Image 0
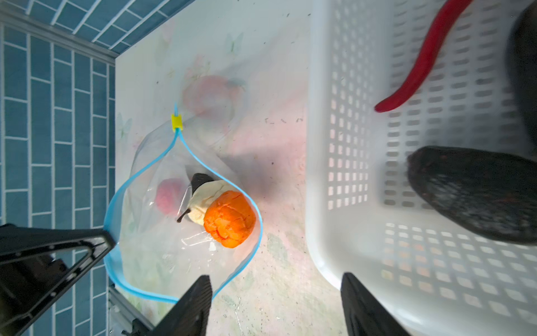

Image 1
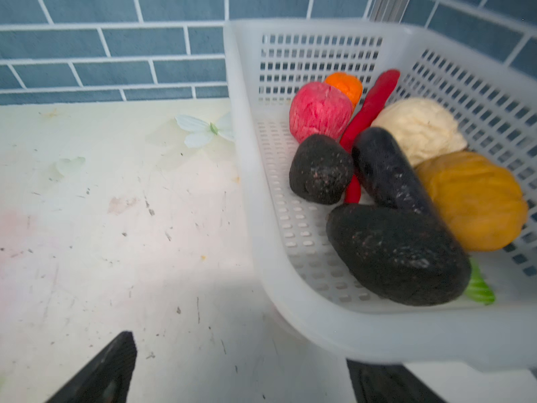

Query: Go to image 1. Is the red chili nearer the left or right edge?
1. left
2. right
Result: 2. right
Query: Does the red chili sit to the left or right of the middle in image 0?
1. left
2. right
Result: 2. right
